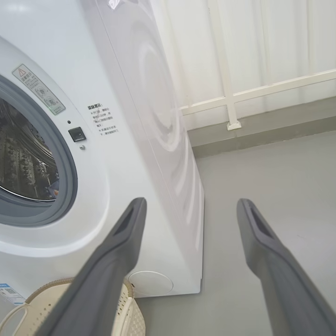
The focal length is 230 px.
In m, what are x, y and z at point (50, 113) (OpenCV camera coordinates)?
(-0.182, -0.084, 0.374)

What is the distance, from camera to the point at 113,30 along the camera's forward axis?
353 millimetres

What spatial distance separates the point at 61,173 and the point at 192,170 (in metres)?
0.43

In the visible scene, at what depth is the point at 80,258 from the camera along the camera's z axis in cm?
51.4

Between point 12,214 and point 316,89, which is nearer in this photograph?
point 12,214

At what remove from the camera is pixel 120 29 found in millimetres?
384

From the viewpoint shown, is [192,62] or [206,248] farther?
[192,62]

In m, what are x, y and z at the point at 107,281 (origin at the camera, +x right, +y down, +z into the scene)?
(-0.019, 0.035, 0.069)

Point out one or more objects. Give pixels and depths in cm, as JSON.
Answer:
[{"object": "basket", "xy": [45, 299], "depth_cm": 55.9}, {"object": "white railing", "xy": [307, 74], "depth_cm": 112.7}]

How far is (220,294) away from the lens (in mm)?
536

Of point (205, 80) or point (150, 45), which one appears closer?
point (150, 45)

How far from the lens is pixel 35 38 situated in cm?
30.5

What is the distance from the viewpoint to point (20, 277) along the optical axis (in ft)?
1.95

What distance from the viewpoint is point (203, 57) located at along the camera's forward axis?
1.17 meters

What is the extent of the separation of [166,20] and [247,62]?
17.34 inches

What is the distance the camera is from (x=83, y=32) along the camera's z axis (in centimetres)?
29.5

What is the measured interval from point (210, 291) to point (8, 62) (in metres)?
0.61

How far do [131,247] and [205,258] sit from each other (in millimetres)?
622
